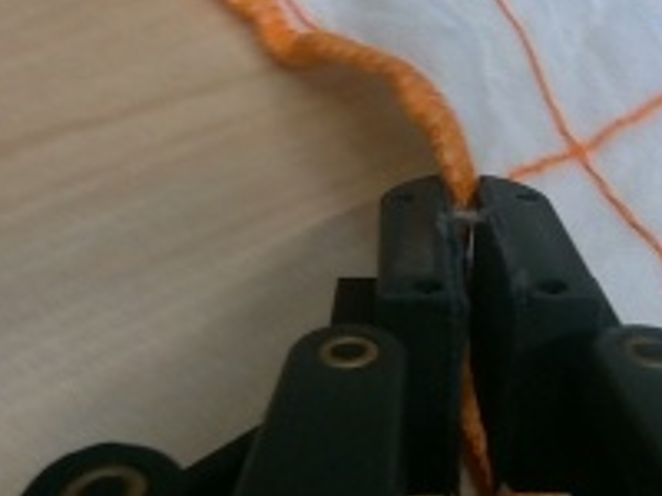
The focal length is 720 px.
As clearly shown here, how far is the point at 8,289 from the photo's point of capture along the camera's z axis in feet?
0.37

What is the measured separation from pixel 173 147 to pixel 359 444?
0.08 m

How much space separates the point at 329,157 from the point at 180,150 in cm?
2.5

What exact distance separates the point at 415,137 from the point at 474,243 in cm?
3.7

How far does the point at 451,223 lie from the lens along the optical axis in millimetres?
92

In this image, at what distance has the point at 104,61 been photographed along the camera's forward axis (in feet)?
0.42

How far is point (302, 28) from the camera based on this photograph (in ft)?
0.43

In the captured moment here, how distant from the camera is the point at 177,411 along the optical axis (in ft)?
0.34

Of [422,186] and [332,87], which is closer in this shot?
[422,186]

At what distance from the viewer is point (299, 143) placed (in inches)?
4.85

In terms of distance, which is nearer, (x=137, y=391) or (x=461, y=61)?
(x=137, y=391)

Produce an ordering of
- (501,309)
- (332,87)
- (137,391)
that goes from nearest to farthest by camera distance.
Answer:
(501,309) → (137,391) → (332,87)

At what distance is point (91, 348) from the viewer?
10.8 cm

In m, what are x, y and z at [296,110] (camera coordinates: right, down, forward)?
(-0.006, -0.024, 0.126)

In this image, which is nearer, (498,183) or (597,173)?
(498,183)

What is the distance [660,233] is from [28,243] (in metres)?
0.10

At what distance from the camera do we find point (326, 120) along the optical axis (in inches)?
4.93

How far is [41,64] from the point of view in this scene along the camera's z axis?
0.418ft

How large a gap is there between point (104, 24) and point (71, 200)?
1.39 inches

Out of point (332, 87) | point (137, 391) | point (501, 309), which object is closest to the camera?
point (501, 309)

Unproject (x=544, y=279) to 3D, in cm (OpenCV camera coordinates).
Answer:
(2.3, 0.3, 7.7)

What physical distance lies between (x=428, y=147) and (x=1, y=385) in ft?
0.25

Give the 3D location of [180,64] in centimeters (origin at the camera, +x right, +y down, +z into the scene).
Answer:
(-2.6, -3.3, 12.9)
